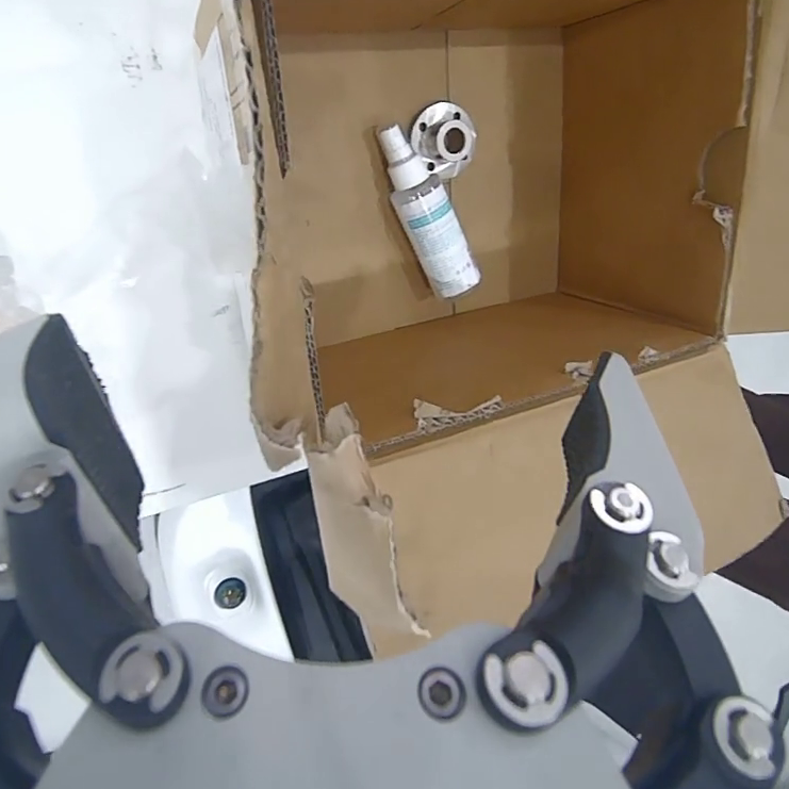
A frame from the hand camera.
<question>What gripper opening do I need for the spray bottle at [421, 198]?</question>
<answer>About 4 cm</answer>
